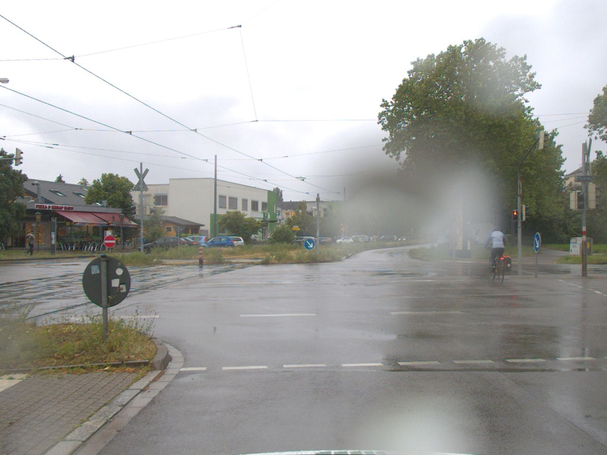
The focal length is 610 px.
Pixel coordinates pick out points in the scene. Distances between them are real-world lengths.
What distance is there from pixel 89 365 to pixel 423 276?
49.6ft

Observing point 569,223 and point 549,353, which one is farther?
point 569,223

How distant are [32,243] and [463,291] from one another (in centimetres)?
4020

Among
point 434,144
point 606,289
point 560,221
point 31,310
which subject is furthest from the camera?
point 560,221

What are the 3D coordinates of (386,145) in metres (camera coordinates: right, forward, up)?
(6.92, 51.07, 6.54)

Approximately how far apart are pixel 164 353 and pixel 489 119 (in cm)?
4135

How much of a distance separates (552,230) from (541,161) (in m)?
28.5

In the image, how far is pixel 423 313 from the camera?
11820 mm

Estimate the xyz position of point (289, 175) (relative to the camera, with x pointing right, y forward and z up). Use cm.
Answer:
(-72, 3210, 261)

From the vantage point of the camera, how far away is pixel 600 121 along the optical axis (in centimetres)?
3692

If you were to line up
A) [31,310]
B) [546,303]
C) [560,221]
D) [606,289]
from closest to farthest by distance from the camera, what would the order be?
1. [31,310]
2. [546,303]
3. [606,289]
4. [560,221]

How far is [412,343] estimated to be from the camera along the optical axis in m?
8.60

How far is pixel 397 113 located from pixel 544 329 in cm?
4044

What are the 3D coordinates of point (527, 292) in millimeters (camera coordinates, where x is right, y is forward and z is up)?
(5743, 15456, -1598)

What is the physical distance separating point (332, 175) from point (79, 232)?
41.2 m

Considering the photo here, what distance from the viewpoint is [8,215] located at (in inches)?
1811

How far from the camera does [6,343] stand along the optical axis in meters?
7.88

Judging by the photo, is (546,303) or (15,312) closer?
(15,312)

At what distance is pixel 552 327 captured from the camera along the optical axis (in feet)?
32.8

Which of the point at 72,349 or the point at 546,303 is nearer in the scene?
the point at 72,349

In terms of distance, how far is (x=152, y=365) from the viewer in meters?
6.86

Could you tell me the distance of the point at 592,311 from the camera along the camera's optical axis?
475 inches

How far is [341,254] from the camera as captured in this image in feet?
129
